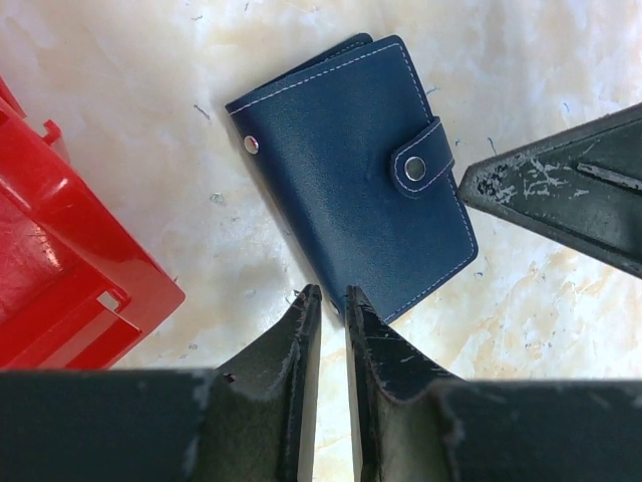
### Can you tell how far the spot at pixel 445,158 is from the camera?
18.4 centimetres

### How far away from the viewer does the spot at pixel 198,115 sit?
15.6 centimetres

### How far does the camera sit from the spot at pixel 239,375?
8.0 centimetres

